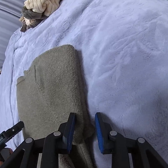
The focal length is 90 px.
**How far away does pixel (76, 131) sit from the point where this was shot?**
about 10.7 cm

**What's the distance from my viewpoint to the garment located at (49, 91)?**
about 14.6 cm

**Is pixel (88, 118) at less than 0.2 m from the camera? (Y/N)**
Y

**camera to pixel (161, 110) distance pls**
about 6.7 cm

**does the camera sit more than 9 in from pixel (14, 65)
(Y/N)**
Y

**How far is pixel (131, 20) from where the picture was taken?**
about 8.5 cm

